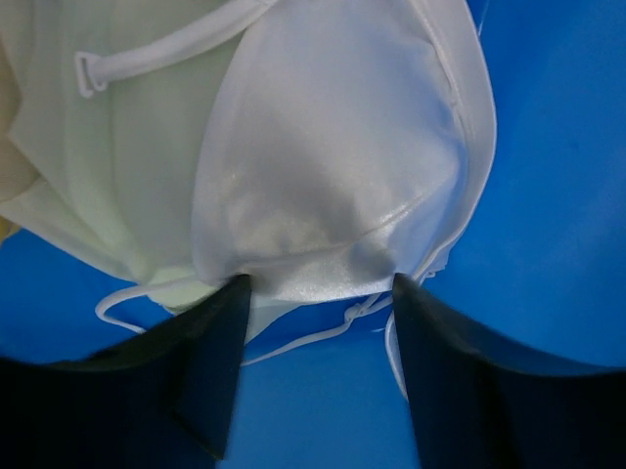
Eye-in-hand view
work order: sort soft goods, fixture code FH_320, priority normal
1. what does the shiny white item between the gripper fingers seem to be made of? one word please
fabric
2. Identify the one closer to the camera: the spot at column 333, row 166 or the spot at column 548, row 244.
the spot at column 333, row 166
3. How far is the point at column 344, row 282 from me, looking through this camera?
13.5 cm
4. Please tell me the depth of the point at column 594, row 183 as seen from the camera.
19.7 cm
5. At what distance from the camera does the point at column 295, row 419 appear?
22.0 cm
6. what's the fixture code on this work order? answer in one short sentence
the fixture code is FH_320.
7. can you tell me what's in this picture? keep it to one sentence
a dark two-fingered gripper is over some shiny white and pale green cloth items with thin straps, lying on a bright blue surface.
